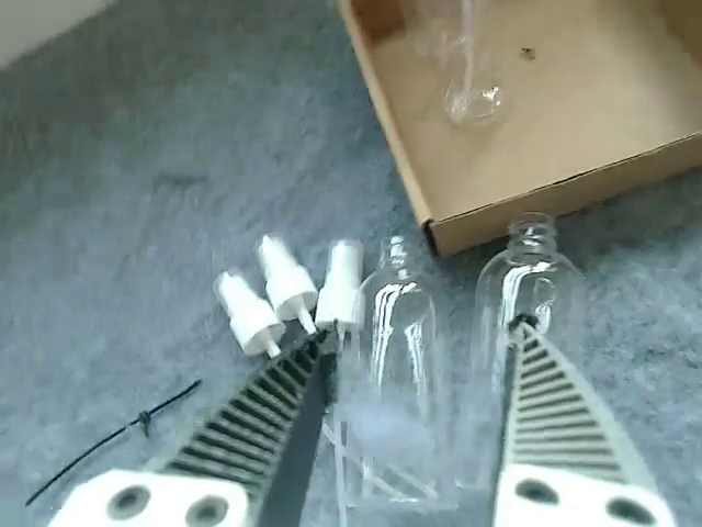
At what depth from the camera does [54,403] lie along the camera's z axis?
0.920ft

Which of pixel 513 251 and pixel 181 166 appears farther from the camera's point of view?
pixel 181 166

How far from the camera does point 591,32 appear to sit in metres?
0.254

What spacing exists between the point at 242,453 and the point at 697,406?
185mm

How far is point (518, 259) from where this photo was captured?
0.202m

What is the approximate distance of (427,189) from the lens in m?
0.253

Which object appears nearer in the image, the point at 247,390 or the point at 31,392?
the point at 247,390

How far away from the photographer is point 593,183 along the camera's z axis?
204 mm

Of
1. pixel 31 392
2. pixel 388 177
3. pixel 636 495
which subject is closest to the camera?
pixel 636 495

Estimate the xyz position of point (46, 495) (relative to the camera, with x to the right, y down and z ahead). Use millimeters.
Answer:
(-161, 124, 263)

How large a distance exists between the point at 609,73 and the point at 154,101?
0.902 ft

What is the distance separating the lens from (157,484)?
3.01 inches

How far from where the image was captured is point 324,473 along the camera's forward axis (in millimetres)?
223

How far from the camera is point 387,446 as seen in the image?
21.9 centimetres

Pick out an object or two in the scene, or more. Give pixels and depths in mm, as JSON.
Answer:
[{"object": "carpet", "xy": [132, 166], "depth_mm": 321}]

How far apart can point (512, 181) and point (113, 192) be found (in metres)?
0.244

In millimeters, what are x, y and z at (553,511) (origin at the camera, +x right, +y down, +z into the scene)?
(29, 35, 70)

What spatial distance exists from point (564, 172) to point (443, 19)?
11.7cm
